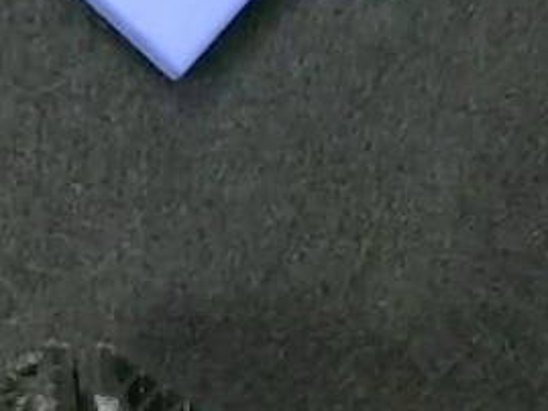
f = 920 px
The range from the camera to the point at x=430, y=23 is 148 mm.
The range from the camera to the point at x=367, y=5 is 146 mm.
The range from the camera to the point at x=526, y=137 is 151 mm.
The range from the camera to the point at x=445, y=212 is 149 mm.
